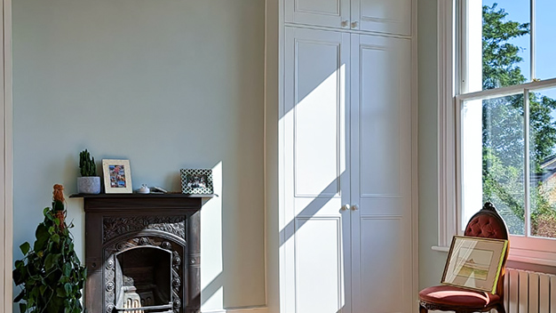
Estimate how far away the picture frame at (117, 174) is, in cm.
427.3
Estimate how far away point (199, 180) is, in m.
4.492
